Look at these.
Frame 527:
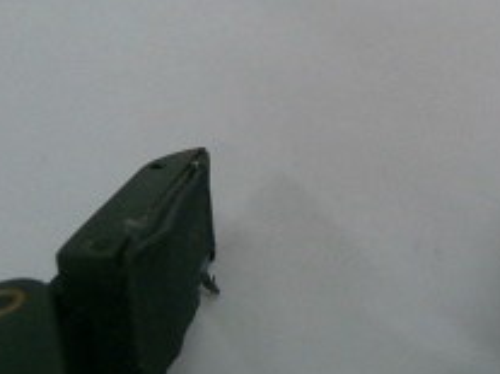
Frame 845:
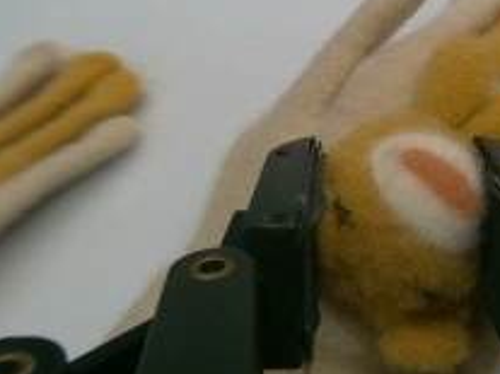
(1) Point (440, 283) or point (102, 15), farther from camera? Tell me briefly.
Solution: Point (102, 15), I'd say.
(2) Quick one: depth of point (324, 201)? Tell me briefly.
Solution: 0.091 m from the camera.
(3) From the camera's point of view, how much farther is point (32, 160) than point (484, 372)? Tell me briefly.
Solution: Estimated 0.116 m.
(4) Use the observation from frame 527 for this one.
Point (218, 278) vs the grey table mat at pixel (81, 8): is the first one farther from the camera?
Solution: no
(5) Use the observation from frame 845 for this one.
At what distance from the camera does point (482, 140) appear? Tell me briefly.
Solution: 0.099 m, roughly.
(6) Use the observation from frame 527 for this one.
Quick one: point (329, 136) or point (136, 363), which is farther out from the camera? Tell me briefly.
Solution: Point (329, 136) is further away.
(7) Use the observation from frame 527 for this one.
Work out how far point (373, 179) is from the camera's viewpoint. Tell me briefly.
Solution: Roughly 0.113 m from the viewpoint.
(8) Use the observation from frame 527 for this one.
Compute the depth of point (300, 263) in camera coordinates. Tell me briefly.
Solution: About 0.108 m.
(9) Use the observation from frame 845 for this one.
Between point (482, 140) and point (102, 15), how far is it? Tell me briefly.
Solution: I'd say 0.217 m.
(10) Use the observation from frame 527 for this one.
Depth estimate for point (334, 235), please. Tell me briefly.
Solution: Roughly 0.109 m.
